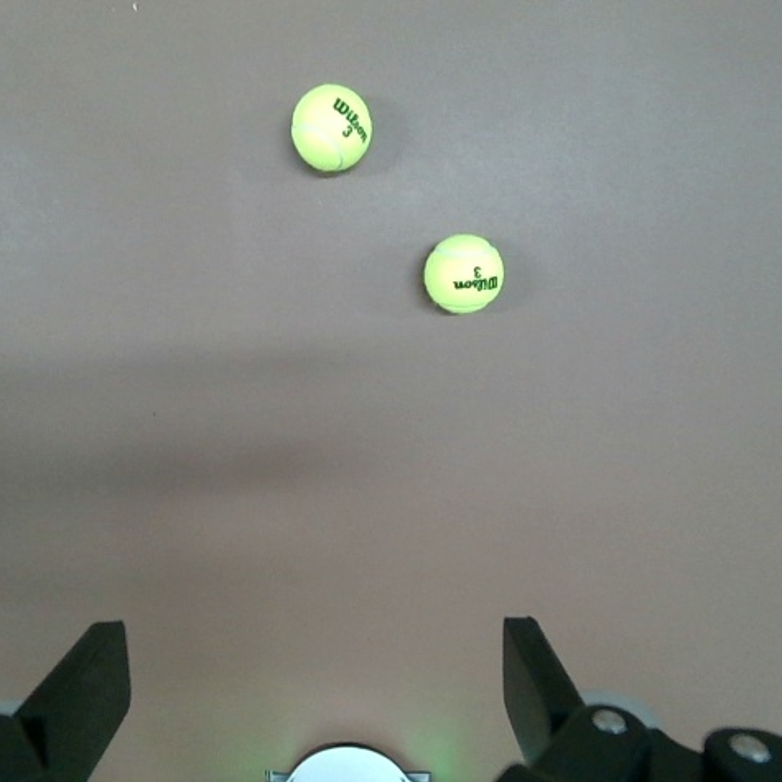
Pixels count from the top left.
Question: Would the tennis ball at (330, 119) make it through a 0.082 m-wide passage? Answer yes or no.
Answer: Yes

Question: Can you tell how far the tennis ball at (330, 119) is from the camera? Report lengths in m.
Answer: 0.511 m

